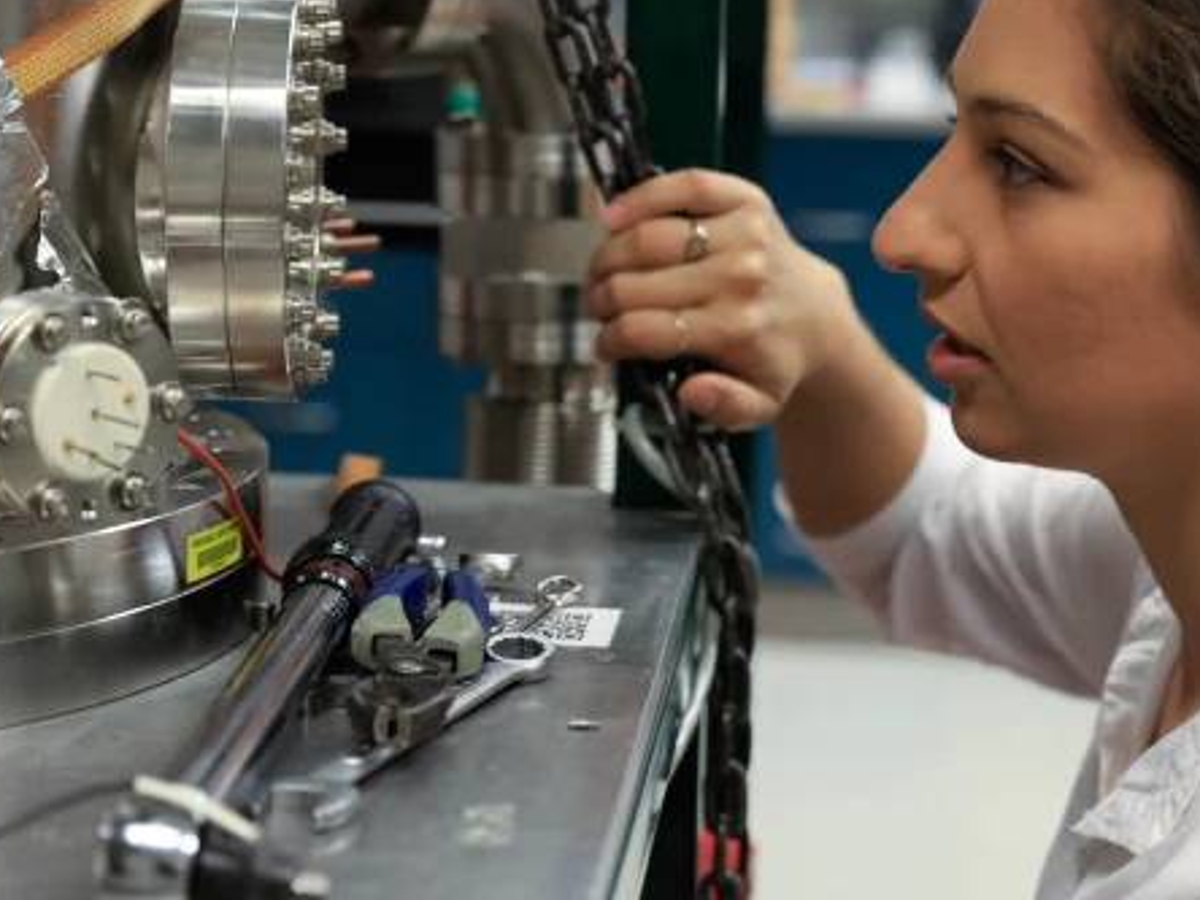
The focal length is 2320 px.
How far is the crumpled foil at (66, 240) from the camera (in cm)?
87.5
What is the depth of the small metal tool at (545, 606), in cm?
100.7
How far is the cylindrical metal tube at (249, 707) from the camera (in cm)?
77.5
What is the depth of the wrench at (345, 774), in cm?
79.0
